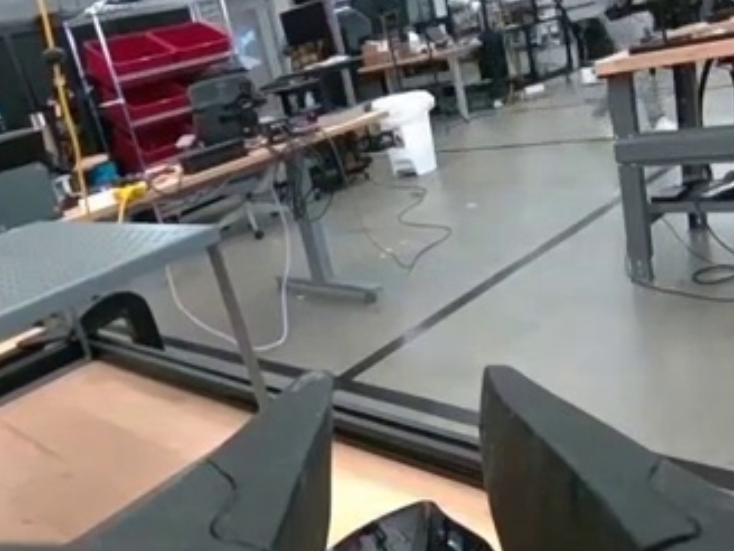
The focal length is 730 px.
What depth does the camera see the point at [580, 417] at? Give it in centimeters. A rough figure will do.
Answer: 9cm
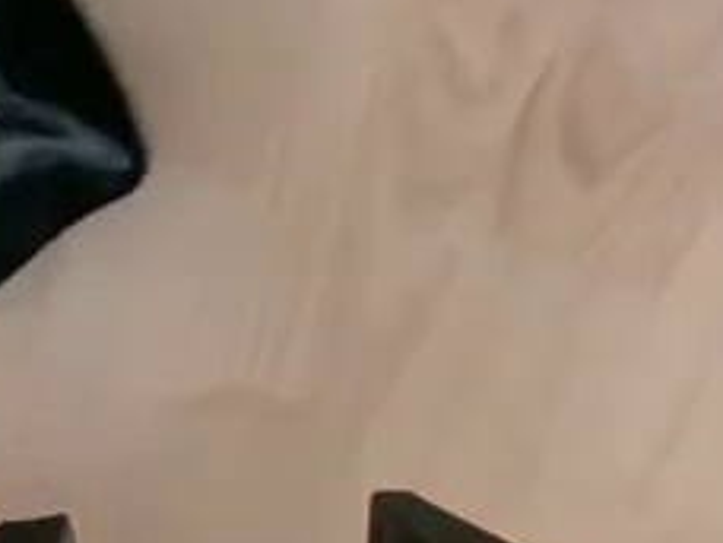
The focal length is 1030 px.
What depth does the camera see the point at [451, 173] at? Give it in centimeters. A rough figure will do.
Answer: 22cm
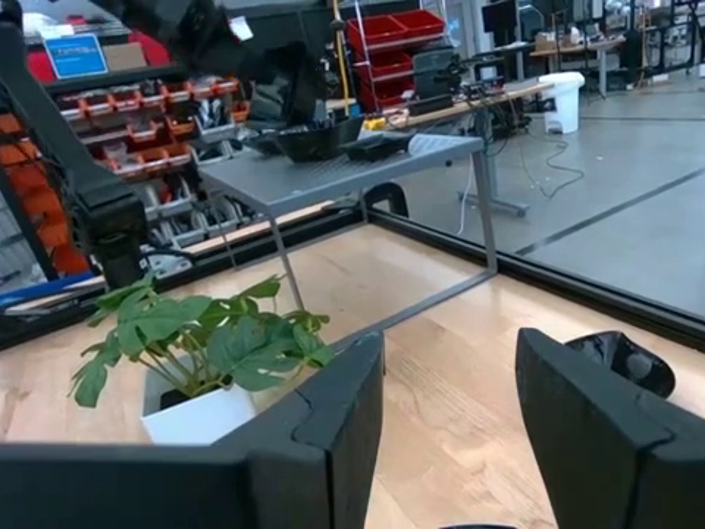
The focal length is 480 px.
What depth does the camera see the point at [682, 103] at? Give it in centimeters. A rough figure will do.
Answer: 454cm
